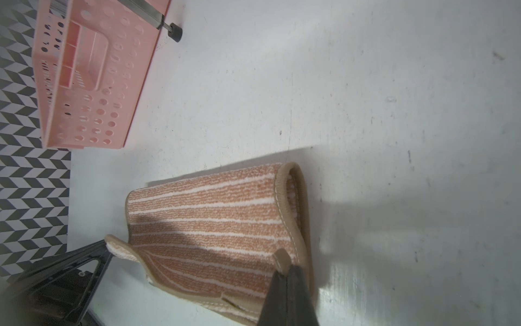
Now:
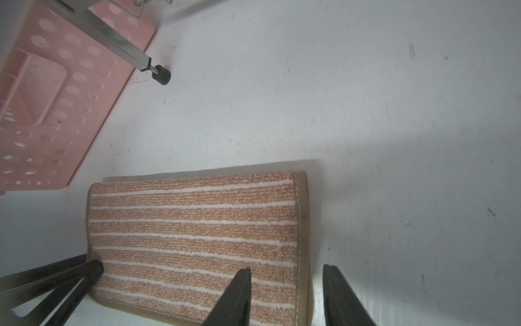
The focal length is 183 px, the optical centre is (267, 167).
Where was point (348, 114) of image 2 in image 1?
[334, 4]
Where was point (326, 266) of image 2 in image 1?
on the gripper
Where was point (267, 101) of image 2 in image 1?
[258, 21]
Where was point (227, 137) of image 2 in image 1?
[226, 68]
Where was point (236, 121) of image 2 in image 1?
[233, 51]
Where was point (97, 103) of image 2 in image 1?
[134, 70]
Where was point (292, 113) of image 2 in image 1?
[280, 25]
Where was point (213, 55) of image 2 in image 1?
out of view
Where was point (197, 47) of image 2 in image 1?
out of view
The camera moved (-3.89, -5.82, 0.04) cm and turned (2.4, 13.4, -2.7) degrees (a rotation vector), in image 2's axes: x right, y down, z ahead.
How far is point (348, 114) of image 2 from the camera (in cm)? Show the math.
Match in image 1: (334, 4)
Lens distortion: small, but non-square pixels can throw off triangulation
Estimated depth ≈ 13.2 cm
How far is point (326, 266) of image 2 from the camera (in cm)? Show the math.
Match in image 1: it moves with the camera, so can't triangulate
Estimated depth ≈ 9.0 cm
